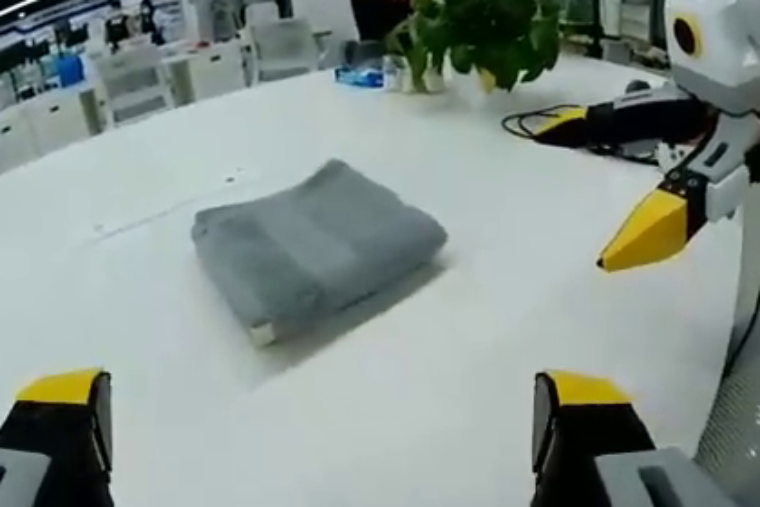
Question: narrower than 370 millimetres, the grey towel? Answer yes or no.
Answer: Yes

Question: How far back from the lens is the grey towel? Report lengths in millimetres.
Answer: 310 millimetres

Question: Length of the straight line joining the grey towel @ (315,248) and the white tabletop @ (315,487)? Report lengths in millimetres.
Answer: 185 millimetres

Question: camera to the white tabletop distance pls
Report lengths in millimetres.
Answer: 173 millimetres

